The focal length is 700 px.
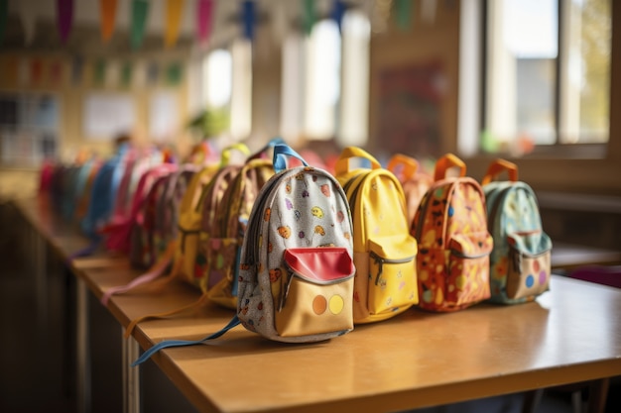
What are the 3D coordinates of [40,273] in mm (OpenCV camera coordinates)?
(-1683, 420, 4375)

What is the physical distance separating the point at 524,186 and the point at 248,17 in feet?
15.2

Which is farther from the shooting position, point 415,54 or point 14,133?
point 14,133

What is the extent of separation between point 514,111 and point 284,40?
4.02 metres

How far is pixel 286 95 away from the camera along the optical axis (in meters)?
8.52

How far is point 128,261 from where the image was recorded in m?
2.22

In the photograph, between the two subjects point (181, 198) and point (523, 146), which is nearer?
point (181, 198)

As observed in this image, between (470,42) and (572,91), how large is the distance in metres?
1.05

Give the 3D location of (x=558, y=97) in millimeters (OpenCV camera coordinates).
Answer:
(1554, -682, 4395)

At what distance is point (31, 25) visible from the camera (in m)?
5.78

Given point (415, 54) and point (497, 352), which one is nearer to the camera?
point (497, 352)

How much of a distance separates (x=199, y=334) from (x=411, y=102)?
4646 mm

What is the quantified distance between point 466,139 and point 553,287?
3345 mm

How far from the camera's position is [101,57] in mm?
8539

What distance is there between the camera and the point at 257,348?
48.9 inches

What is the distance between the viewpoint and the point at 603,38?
404 cm

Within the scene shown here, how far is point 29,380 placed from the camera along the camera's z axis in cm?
329

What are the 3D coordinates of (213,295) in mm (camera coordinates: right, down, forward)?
(-213, 197, 1548)

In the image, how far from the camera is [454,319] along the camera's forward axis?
60.1 inches

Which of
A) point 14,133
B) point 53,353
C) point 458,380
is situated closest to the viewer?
point 458,380

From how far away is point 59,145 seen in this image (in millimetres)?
8719

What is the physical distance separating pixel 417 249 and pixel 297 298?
16.4 inches

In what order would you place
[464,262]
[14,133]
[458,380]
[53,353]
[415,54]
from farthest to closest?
[14,133], [415,54], [53,353], [464,262], [458,380]
